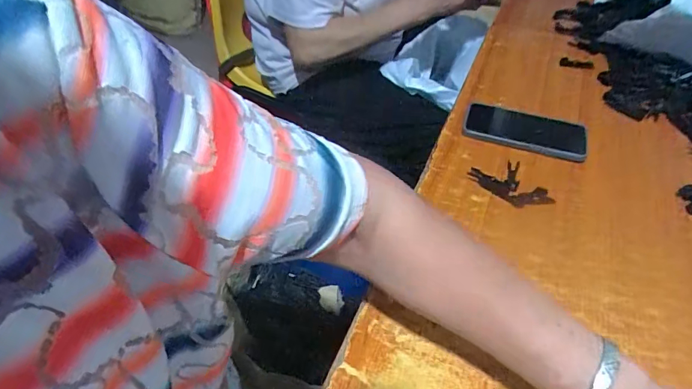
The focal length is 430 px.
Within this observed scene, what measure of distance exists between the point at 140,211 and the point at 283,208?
74 millimetres

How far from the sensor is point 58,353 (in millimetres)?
189

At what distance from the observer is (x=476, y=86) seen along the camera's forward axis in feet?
2.536

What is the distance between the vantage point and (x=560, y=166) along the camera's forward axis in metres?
0.577

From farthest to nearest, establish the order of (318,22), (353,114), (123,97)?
1. (353,114)
2. (318,22)
3. (123,97)

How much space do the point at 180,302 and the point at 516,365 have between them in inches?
8.85

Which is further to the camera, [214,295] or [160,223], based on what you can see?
[214,295]

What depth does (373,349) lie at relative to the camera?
38.6cm

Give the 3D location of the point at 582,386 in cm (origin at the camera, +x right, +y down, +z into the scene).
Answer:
(15.5, 12.6, 27.9)

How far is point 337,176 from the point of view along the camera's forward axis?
0.910 ft

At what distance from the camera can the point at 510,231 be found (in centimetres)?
49.2

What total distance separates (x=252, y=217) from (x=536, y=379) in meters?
0.219

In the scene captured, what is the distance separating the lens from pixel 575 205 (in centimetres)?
53.6

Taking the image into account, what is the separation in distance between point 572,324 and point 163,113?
29.2cm

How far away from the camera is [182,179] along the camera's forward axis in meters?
0.209

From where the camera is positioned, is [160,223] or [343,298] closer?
[160,223]

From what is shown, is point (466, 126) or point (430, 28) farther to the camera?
point (430, 28)

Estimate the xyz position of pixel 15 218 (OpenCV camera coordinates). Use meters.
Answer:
(-0.126, 0.009, 0.163)

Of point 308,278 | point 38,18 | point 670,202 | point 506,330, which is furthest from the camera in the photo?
point 308,278

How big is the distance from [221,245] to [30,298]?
3.52 inches

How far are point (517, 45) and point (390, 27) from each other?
246mm

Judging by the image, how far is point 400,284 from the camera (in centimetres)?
30.7

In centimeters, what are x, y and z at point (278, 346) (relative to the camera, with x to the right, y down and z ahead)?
(-15.5, 34.7, 97.3)
